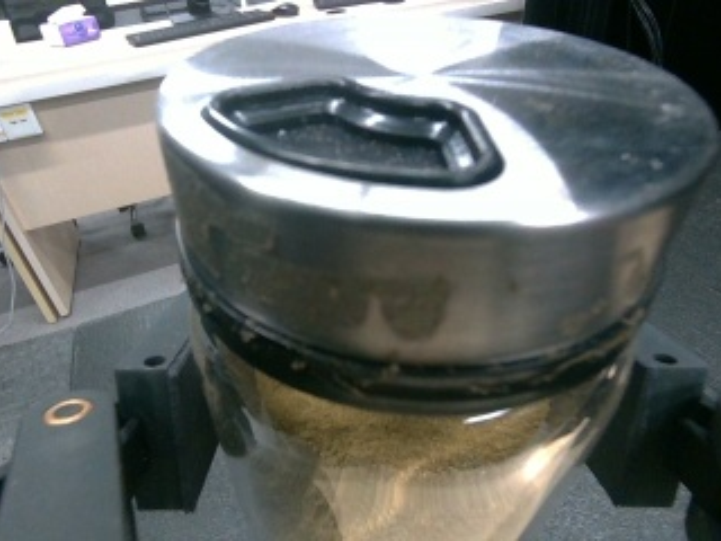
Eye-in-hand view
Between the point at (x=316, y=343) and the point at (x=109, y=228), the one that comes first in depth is the point at (x=316, y=343).
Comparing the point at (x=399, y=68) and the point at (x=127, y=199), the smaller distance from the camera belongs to the point at (x=399, y=68).
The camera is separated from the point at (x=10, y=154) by 128.0 cm.
